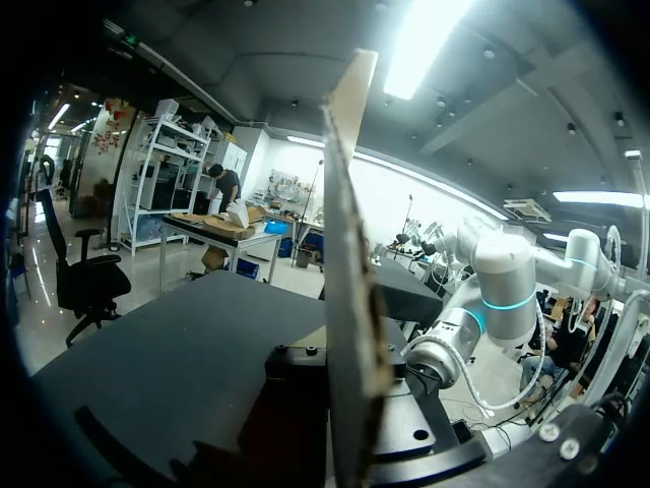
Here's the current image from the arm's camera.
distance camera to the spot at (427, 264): 382.1 cm
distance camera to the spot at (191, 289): 51.1 cm
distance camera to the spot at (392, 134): 413.8 cm
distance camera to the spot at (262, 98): 351.4 cm
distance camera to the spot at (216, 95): 263.9 cm
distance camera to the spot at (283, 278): 305.7 cm
